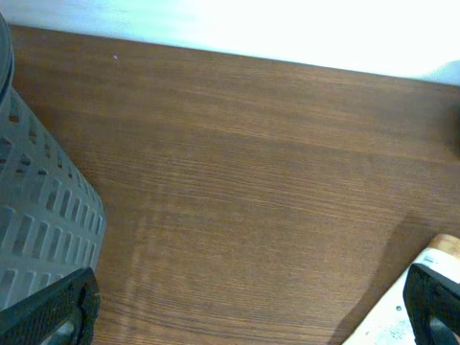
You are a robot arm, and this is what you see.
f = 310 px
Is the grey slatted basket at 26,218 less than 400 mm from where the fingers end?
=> Yes.
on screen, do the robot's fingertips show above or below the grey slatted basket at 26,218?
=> Below.
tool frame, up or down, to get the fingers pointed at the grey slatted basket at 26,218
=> Down.
